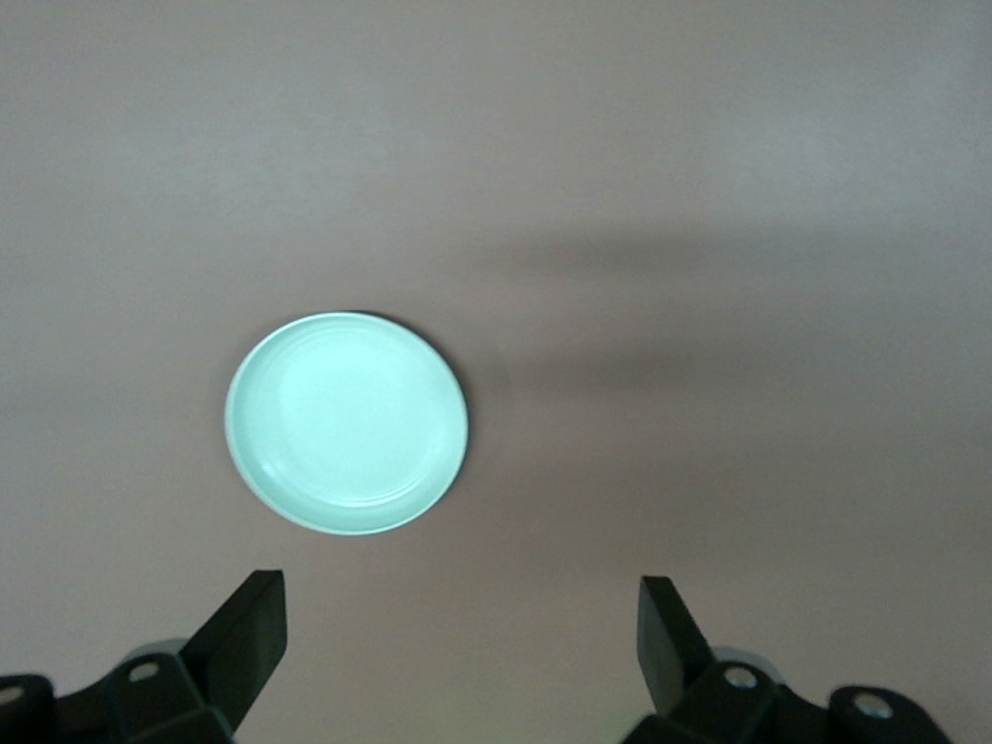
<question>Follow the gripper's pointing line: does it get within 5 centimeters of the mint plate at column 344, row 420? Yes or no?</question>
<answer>No</answer>
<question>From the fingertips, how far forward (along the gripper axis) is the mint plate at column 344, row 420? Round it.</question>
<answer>Approx. 36 centimeters</answer>
